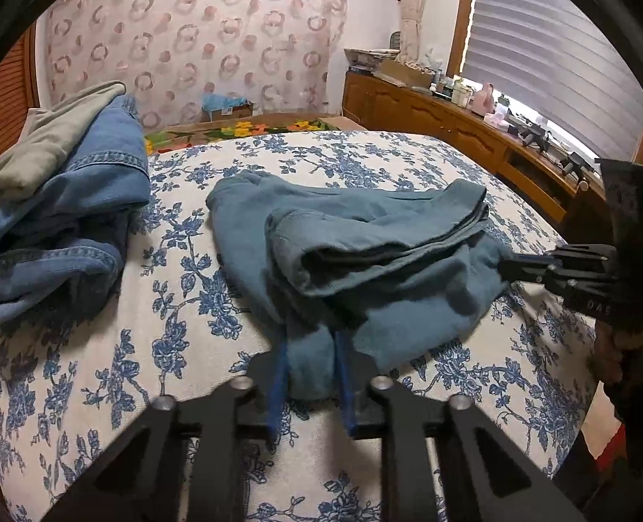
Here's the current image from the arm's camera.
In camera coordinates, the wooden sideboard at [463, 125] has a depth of 1.130 m.
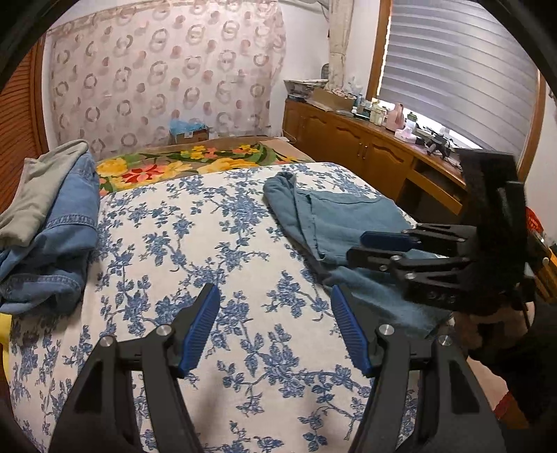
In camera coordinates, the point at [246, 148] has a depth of 1.258 m.
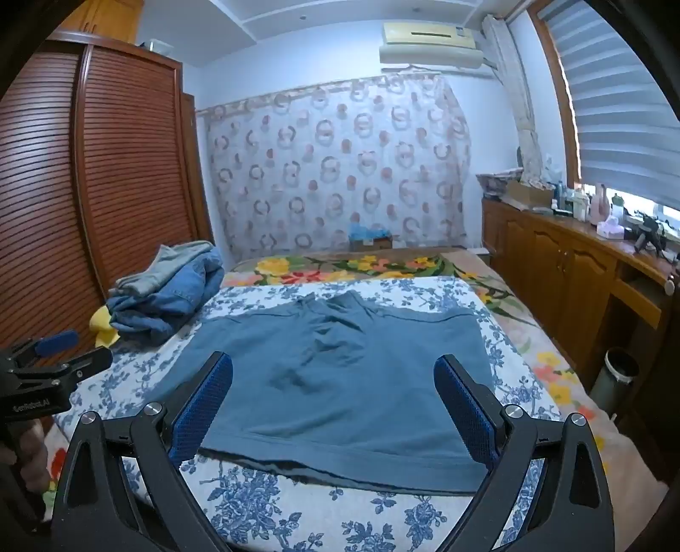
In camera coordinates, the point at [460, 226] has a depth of 2.028 m.
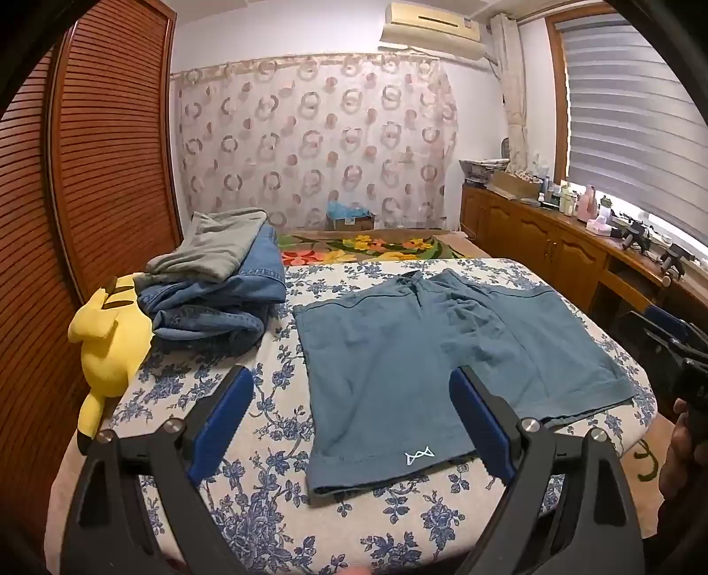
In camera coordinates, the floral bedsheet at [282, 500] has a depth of 0.157 m.
